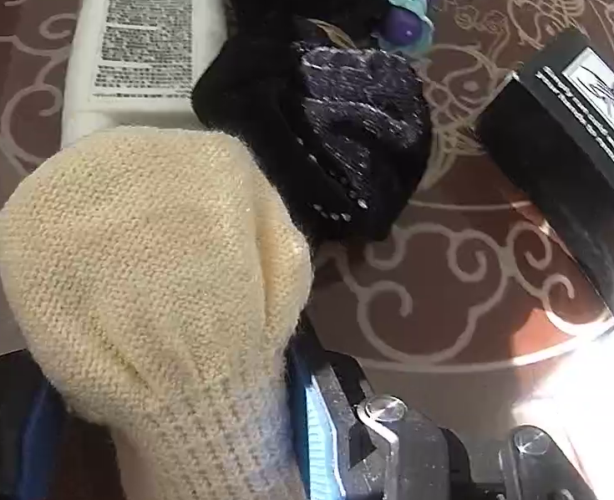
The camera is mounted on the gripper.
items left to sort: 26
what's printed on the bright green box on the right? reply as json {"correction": "the box on the right is black, not bright green", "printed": "white markings and a white patch with dark lines"}
Checking: how far is the white bottle near (146, 27) from my camera right now? I need it in centimeters. 14.2cm
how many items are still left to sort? there are 26 items left to sort.
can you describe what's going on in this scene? a gripper is holding up a cream knitted item over a brown surface with pale swirly patterns. behind it are a white container with a printed label, a dark fabric item with a shiny patch, and a black box on the right. bright light is falling on the lower right corner.
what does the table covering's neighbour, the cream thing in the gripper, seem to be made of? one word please yarn
